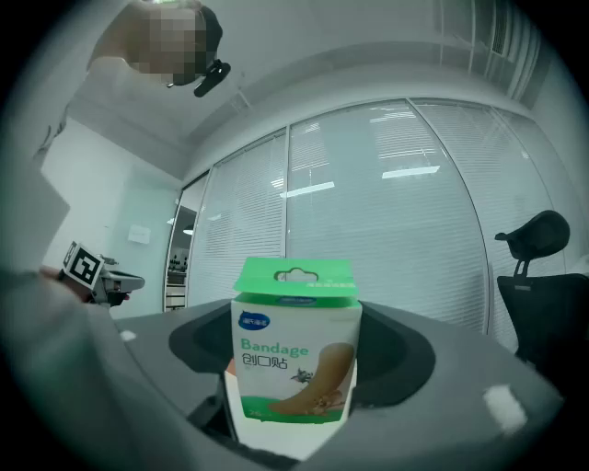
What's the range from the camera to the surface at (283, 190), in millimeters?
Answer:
Roughly 897 mm from the viewpoint.
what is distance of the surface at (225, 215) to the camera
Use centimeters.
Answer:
112.1 cm from the camera.
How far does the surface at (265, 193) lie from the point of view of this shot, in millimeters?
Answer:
The surface at (265, 193) sits about 976 mm away.
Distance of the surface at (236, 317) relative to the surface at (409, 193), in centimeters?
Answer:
Around 82.7 cm.
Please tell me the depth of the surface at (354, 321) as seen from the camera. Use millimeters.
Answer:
Somewhere near 65 mm.
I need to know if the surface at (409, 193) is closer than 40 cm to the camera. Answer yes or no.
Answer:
no
